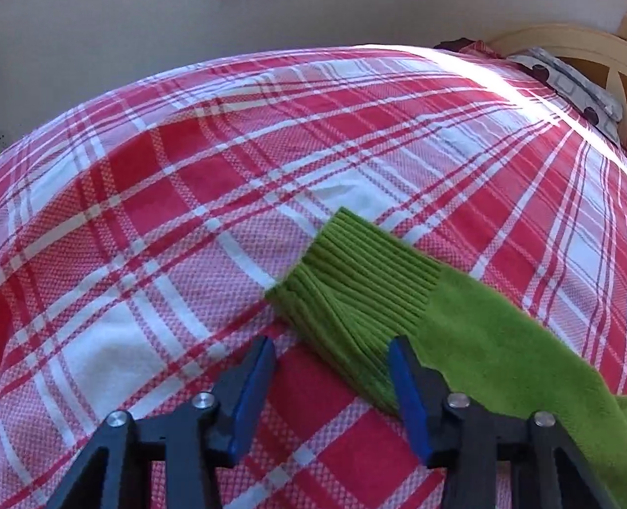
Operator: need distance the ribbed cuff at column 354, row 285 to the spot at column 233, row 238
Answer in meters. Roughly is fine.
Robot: Best guess: 0.06 meters.
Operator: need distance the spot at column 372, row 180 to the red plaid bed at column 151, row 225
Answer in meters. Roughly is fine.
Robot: Best guess: 0.13 meters.
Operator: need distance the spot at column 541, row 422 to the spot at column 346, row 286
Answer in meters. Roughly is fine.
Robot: Best guess: 0.09 meters.
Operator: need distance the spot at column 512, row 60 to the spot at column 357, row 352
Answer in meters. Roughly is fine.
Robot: Best guess: 1.34 meters.
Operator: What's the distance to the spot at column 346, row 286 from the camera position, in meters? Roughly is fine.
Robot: 0.13 meters, roughly.
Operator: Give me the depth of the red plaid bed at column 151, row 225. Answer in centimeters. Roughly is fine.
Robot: Its depth is about 14 centimeters.
